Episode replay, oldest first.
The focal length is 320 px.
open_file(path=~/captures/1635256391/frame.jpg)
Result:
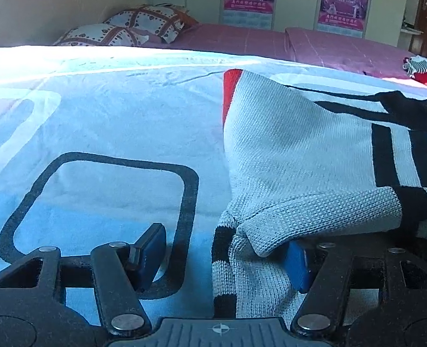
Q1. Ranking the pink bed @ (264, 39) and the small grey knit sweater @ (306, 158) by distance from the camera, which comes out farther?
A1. the pink bed

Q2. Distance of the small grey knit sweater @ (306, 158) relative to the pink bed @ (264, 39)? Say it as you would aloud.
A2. sixty-three inches

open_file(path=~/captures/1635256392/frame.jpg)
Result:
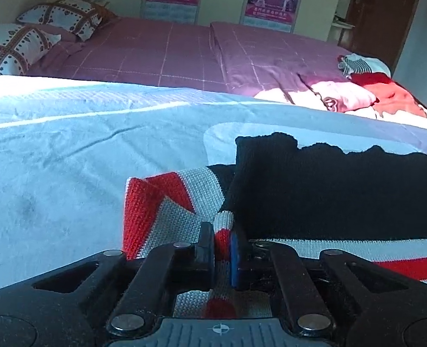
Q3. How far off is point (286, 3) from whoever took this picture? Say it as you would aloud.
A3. eighty-four inches

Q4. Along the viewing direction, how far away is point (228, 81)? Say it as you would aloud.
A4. forty-one inches

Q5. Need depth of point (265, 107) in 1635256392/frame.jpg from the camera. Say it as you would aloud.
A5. twelve inches

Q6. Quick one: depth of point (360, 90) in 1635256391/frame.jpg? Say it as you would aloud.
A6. thirteen inches

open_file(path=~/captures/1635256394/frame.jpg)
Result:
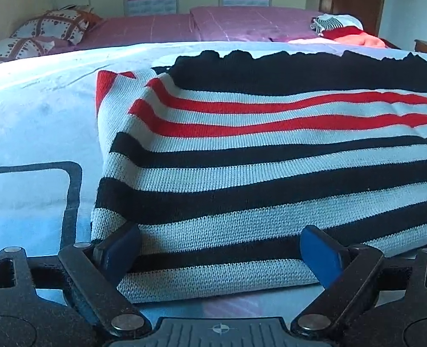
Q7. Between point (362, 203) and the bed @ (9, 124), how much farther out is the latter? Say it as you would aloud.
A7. four inches

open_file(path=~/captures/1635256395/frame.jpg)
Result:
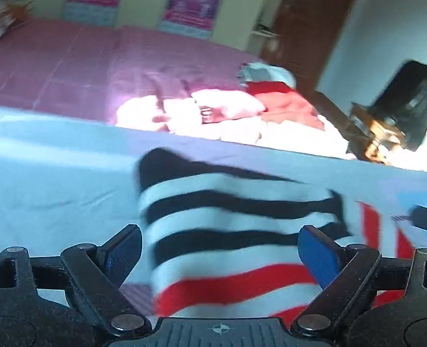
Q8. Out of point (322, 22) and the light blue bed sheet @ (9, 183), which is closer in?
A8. the light blue bed sheet @ (9, 183)

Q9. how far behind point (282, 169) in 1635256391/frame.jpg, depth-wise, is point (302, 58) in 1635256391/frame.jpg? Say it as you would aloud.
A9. forty-two inches

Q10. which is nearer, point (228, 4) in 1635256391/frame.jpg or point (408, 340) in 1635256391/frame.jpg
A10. point (408, 340) in 1635256391/frame.jpg

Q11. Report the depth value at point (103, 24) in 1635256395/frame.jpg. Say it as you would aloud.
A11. eighty-one inches

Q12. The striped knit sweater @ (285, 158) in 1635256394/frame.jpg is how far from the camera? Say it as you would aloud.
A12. seven inches

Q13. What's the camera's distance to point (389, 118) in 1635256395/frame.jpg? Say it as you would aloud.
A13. ninety inches

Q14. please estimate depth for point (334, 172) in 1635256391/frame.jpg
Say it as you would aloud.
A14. seven inches

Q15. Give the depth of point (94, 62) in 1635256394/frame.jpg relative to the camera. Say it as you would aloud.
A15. fourteen inches

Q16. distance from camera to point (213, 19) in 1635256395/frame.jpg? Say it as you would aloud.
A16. eighty-nine inches

